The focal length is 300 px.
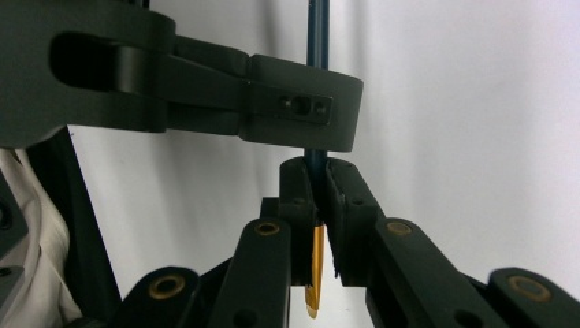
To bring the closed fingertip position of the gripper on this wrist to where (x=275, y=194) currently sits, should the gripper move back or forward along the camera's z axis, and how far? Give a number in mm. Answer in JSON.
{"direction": "forward", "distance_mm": 42}

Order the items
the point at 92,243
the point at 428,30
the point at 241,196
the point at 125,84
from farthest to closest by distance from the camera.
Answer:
the point at 92,243 > the point at 241,196 > the point at 428,30 > the point at 125,84

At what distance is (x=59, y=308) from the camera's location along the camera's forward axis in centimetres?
24.3

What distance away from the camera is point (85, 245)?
221 millimetres

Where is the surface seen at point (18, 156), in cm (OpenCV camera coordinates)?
(-18.6, -0.5, 20.2)

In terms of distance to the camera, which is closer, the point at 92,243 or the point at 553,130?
the point at 553,130

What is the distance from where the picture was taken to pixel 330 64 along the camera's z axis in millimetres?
140

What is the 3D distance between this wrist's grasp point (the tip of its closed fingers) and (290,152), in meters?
0.041

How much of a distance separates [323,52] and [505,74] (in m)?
0.098

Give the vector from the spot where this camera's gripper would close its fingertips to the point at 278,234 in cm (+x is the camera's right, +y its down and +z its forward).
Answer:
(-1.1, 1.0, -4.4)

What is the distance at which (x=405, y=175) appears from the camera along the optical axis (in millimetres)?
147

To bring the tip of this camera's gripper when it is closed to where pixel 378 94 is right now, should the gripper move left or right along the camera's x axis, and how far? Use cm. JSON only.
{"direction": "right", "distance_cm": 3.3}

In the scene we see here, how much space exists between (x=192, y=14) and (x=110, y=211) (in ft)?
0.381

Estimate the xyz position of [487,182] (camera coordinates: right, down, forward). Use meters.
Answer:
(0.097, 0.009, 0.144)

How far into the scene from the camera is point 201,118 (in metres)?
0.086

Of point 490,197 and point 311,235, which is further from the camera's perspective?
point 490,197

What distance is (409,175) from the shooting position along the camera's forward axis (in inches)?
5.79

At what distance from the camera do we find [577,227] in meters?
0.144

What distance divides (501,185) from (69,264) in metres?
0.309

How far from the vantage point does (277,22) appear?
138mm

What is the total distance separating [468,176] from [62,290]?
30.4 cm

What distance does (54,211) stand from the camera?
21.7cm

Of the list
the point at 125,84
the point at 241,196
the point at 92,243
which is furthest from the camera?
the point at 92,243

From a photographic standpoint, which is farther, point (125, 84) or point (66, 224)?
point (66, 224)

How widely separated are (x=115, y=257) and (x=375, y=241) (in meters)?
0.165

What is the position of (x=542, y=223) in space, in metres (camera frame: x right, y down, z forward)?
(0.125, 0.030, 0.146)

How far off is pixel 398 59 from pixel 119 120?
0.120 metres
